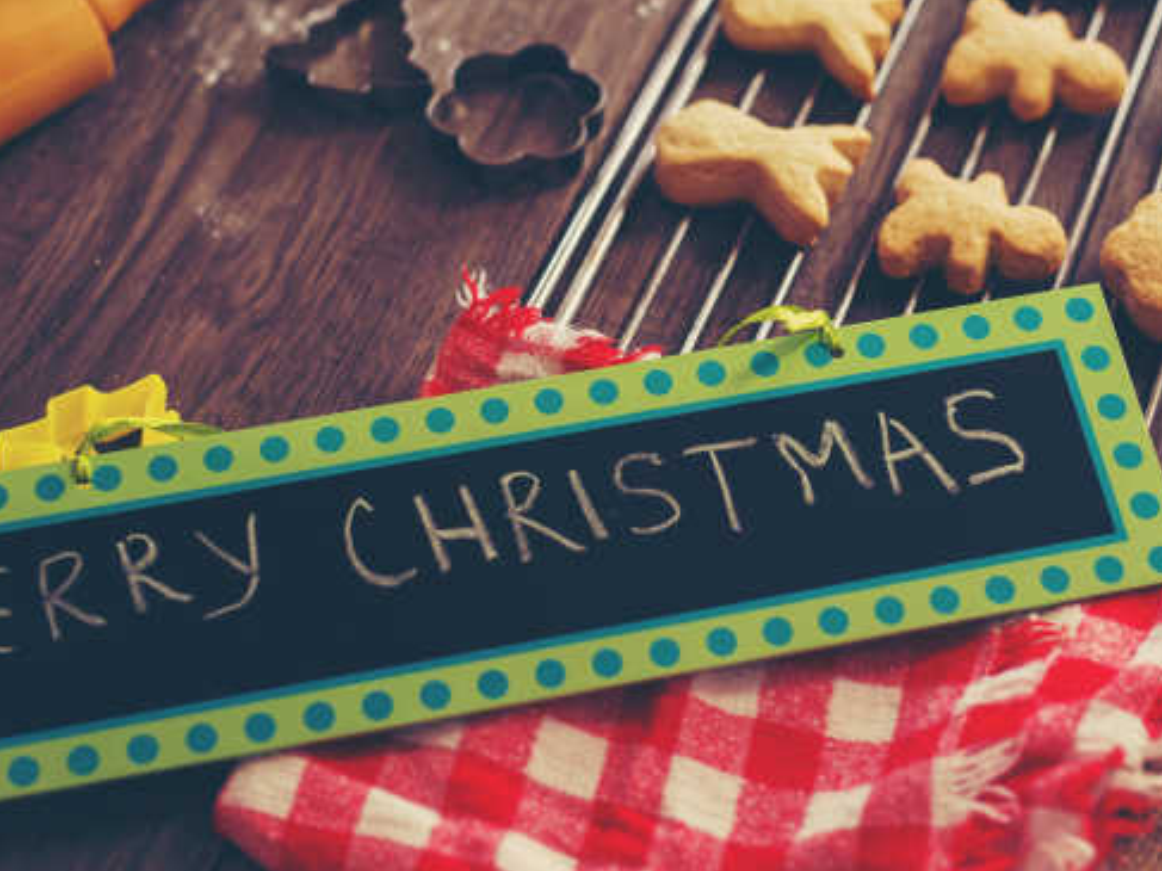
depth reading for the gingerbread cookie at (757,165): 691 mm
depth reading for the spot at pixel (390,686): 598 mm
depth reading for the green polka dot frame at (464,554): 609 mm
depth reading for the spot at pixel (1115,192): 702 mm
depth reading for the spot at pixel (552,29): 754 mm
depth reading for the spot at pixel (1141,528): 609 mm
the green polka dot frame at (464,554)–the gingerbread cookie at (757,165) distance: 162 mm
est. distance the spot at pixel (1115,192) to the spot at pixel (390,686): 279 mm
